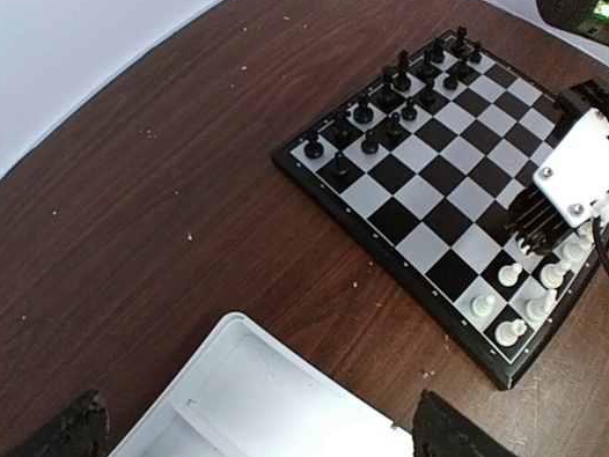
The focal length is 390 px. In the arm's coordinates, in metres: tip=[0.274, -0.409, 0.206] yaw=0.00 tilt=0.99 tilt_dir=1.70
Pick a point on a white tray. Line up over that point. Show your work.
White tray: pixel (248, 413)
Spot straight below the gripper: (312, 425)
Error right in the image ≈ -0.047 m
Error up in the image ≈ 0.010 m
Image right, in the arm's axes = (cos(yaw), sin(yaw)) = (cos(0.00), sin(0.00)) = (1.000, 0.000)
Image up, in the arm's axes = (-sin(yaw), cos(yaw)) = (0.000, 1.000)
Move = error right × image right + error up × image up = -0.047 × (1.000, 0.000) + 0.010 × (0.000, 1.000) = (-0.047, 0.010) m
Goal = tip + move = (0.274, -0.409) + (-0.047, 0.010) = (0.227, -0.399) m
Distance to move = √((-0.047)² + 0.010²) = 0.048 m
Already lined up (within 0.02 m)? 0.048 ≥ 0.02, so no
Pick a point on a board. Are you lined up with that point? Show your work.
Board: pixel (423, 201)
Spot straight below the gripper: (312, 425)
Error right in the image ≈ 0.102 m
Error up in the image ≈ 0.165 m
Image right, in the arm's axes = (cos(yaw), sin(yaw)) = (cos(0.00), sin(0.00)) = (1.000, 0.000)
Image up, in the arm's axes = (-sin(yaw), cos(yaw)) = (0.000, 1.000)
Move = error right × image right + error up × image up = 0.102 × (1.000, 0.000) + 0.165 × (0.000, 1.000) = (0.102, 0.165) m
Goal = tip + move = (0.274, -0.409) + (0.102, 0.165) = (0.376, -0.244) m
Distance to move = √(0.102² + 0.165²) = 0.194 m
Lined up (within 0.02 m)? 0.194 ≥ 0.02, so no
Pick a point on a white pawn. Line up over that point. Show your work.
White pawn: pixel (507, 331)
Spot straight below the gripper: (312, 425)
Error right in the image ≈ 0.146 m
Error up in the image ≈ 0.049 m
Image right, in the arm's axes = (cos(yaw), sin(yaw)) = (cos(0.00), sin(0.00)) = (1.000, 0.000)
Image up, in the arm's axes = (-sin(yaw), cos(yaw)) = (0.000, 1.000)
Move = error right × image right + error up × image up = 0.146 × (1.000, 0.000) + 0.049 × (0.000, 1.000) = (0.146, 0.049) m
Goal = tip + move = (0.274, -0.409) + (0.146, 0.049) = (0.420, -0.360) m
Distance to move = √(0.146² + 0.049²) = 0.154 m
Already lined up (within 0.02 m)? 0.154 ≥ 0.02, so no
